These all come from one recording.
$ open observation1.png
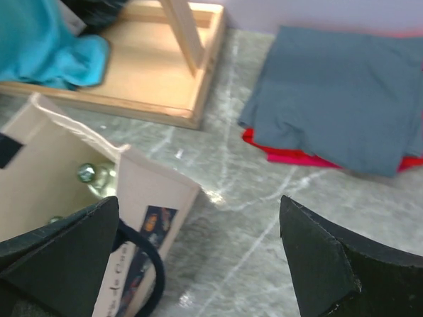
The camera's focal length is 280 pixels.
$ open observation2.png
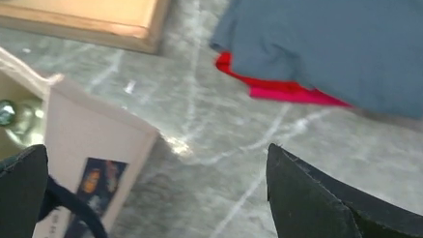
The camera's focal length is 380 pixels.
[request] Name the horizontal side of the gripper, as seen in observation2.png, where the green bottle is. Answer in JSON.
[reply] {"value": "left"}
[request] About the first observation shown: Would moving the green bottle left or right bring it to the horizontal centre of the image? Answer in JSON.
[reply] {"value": "right"}
